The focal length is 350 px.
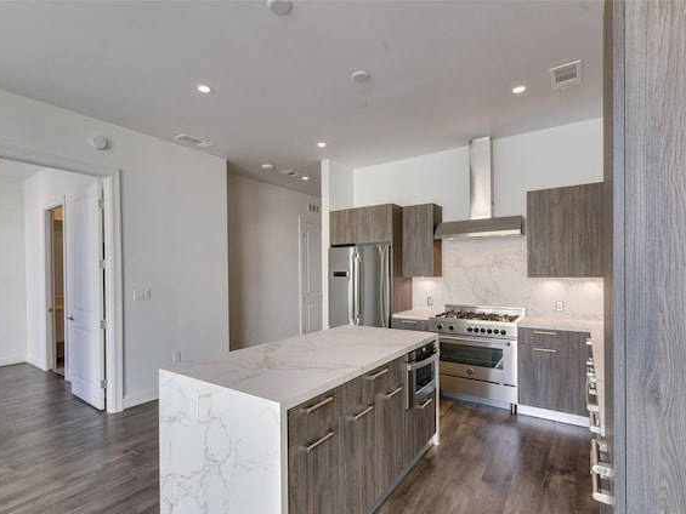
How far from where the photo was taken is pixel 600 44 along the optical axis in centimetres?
240

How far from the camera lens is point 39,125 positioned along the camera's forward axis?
313 centimetres

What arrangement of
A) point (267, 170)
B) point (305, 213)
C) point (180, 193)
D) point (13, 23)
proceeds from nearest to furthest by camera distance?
1. point (13, 23)
2. point (180, 193)
3. point (267, 170)
4. point (305, 213)

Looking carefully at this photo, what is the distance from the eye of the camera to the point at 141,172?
3930 mm

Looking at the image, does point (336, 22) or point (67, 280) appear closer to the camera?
point (336, 22)

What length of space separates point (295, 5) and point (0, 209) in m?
6.21

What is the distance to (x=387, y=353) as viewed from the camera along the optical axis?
7.26 ft

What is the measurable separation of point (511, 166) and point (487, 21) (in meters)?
2.38

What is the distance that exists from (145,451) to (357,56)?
11.7ft

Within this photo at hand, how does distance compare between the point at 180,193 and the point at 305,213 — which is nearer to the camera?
the point at 180,193

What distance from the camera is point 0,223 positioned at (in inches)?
212

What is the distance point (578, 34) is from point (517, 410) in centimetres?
334

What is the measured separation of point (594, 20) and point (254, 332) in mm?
5554

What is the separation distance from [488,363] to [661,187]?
3452mm

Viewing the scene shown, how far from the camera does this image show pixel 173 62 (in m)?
2.52

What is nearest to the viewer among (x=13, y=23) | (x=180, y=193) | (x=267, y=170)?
(x=13, y=23)

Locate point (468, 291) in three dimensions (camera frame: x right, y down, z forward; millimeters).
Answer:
(1602, 444, 4467)

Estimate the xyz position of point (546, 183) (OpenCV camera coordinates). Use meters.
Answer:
(2.32, -0.84, 3.99)

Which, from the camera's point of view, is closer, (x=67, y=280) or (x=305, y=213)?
(x=67, y=280)

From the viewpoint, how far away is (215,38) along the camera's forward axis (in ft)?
7.45

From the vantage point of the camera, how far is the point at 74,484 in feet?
7.92

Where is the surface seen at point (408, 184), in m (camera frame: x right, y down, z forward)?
(0.94, -1.04, 5.00)

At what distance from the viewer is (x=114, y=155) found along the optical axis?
3693 millimetres
